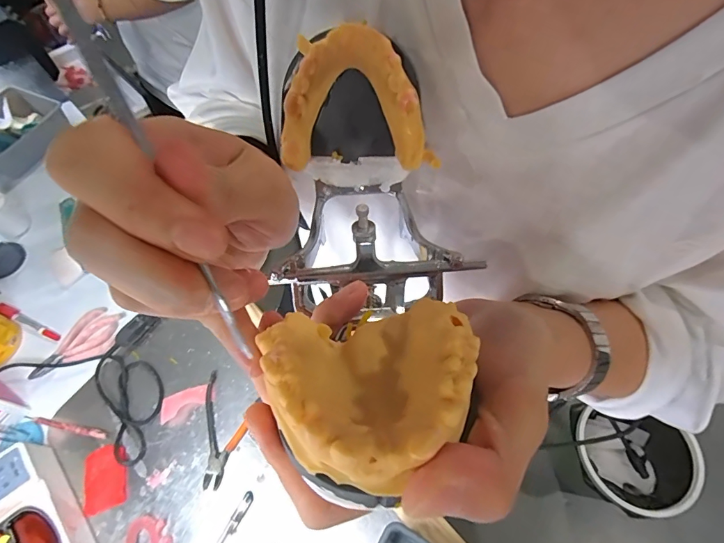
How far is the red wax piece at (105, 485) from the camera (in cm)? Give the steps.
Opposite edges: (105, 444), (105, 511)
Physical size ≈ 8.8 cm
Apparent size = 511 - 444 = 67 px
Focal length ≈ 420 px
Depth = focal length × physical size / apparent size = 420 × 8.8 / 67 = 55.2 cm
